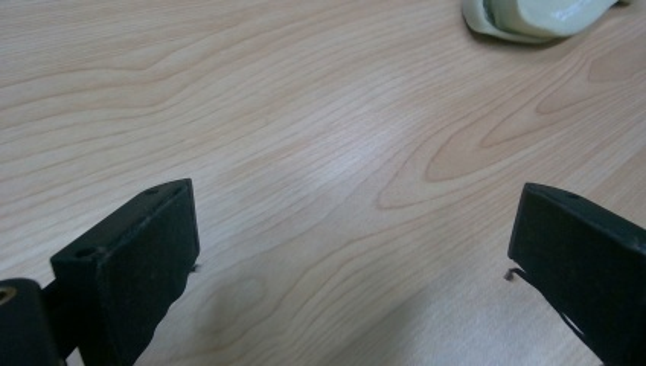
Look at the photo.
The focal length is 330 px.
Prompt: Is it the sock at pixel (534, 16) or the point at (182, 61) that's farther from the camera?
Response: sock at pixel (534, 16)

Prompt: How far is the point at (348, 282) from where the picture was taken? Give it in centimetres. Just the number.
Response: 11.7

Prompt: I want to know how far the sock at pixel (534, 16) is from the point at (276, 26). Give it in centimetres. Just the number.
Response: 15.7

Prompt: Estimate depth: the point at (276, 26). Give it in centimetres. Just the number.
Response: 18.9

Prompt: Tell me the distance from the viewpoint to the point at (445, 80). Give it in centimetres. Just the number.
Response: 18.5

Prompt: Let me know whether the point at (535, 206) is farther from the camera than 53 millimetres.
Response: yes

